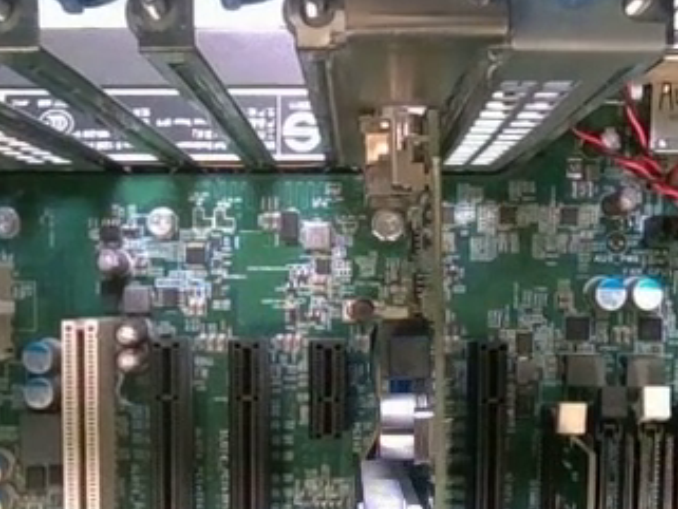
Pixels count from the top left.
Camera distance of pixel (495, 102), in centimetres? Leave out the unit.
13.5

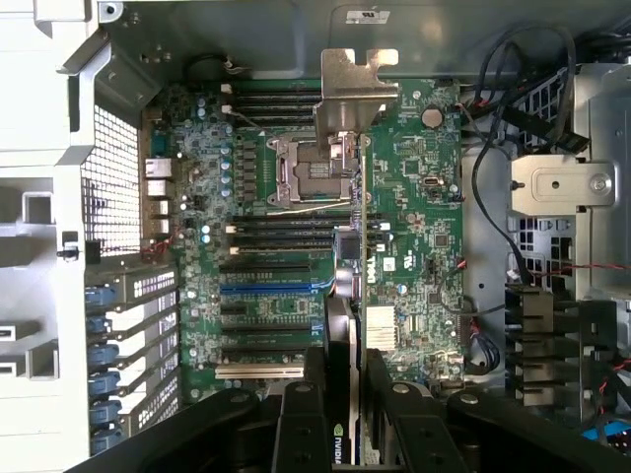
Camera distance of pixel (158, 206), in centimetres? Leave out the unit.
36.7

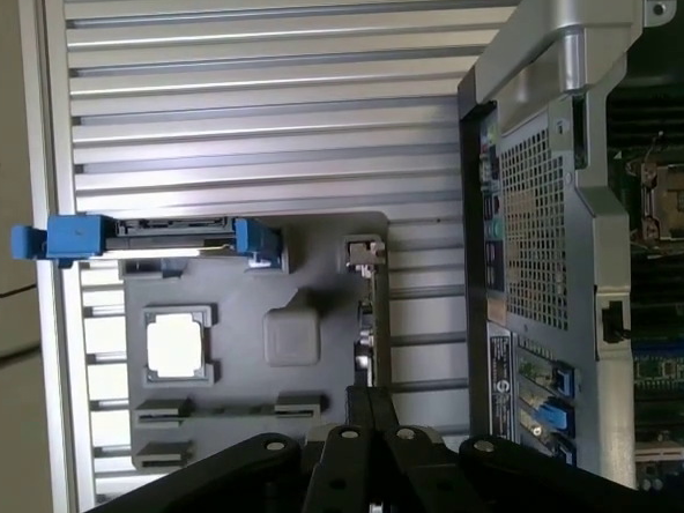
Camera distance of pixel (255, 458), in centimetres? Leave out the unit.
10.1

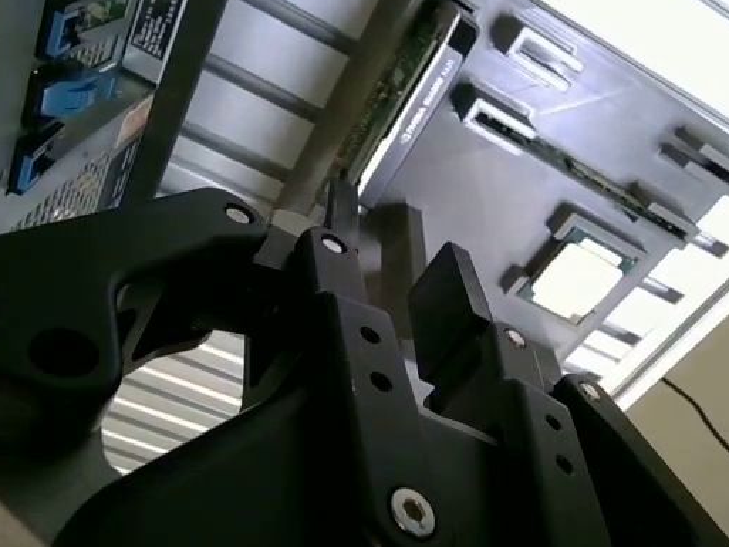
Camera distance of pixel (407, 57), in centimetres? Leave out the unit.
22.5

